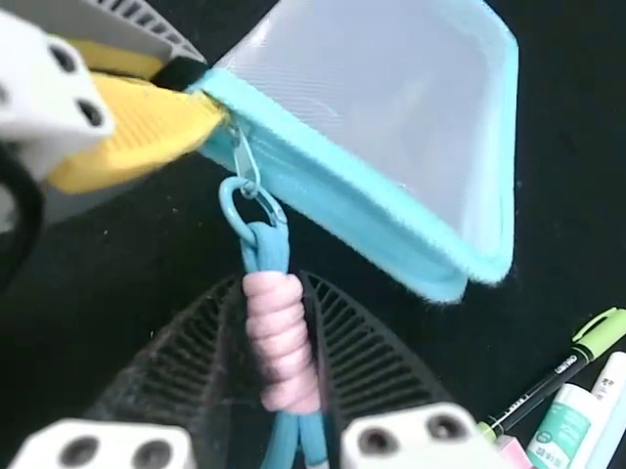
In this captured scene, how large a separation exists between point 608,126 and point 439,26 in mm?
136

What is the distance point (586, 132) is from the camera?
11.42 inches

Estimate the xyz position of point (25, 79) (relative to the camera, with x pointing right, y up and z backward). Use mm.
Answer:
(-44, 23, -69)

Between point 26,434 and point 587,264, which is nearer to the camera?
point 26,434

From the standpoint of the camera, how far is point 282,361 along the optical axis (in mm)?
115

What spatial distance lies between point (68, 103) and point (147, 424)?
57 millimetres

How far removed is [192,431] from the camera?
0.259 feet

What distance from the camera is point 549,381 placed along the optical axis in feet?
0.788

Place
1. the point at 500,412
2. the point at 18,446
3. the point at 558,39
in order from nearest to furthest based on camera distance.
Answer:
the point at 18,446 → the point at 500,412 → the point at 558,39

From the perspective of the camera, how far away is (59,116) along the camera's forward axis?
71mm

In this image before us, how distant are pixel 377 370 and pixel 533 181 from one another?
8.74 inches

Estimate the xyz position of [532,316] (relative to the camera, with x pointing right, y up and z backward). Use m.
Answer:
(0.125, -0.049, -0.248)

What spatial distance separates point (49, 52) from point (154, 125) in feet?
0.093

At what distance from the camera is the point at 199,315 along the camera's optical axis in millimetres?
108

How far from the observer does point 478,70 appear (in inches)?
10.50

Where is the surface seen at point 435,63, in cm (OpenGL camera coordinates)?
(7.5, 9.6, -26.0)

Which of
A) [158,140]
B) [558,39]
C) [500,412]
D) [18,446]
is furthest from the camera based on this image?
[558,39]

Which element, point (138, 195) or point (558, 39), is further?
point (558, 39)

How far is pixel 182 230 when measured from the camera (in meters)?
0.211

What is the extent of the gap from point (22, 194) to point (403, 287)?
0.190 meters

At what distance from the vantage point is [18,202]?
3.00 inches

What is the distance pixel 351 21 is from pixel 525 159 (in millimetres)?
134

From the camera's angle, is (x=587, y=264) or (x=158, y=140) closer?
(x=158, y=140)
